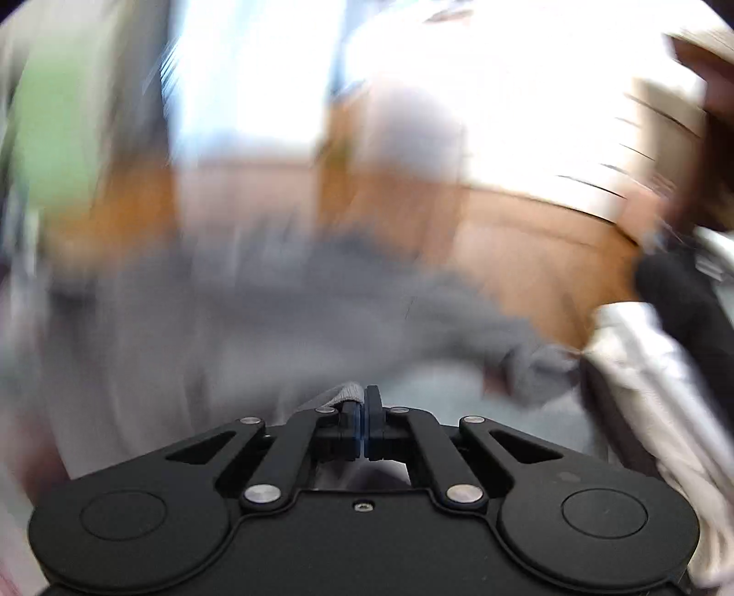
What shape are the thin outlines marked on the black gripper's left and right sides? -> Round, like circles or ovals.
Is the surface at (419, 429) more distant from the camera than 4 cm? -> yes
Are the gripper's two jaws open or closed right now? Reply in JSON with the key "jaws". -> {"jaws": "closed"}
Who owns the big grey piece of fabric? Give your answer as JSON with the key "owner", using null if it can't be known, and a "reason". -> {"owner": null, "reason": "A photo of the fabric doesn't show who it belongs to."}
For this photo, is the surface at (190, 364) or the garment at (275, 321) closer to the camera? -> surface at (190, 364)
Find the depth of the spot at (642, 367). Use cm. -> 17.3
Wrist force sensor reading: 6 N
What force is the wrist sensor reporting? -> The wrist force sensor reports 6 N.
